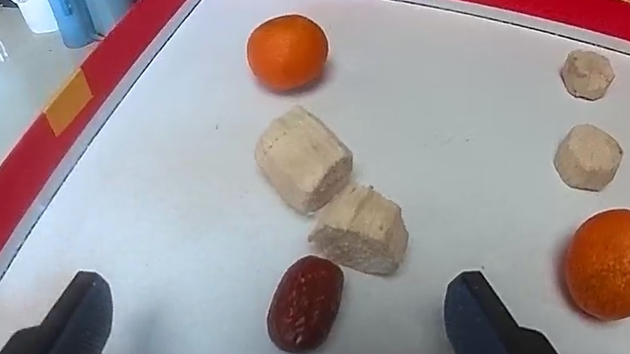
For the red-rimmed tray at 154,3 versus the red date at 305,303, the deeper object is the red-rimmed tray.
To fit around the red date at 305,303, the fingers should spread 2 centimetres.
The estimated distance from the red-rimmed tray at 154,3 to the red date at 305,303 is 15 centimetres.
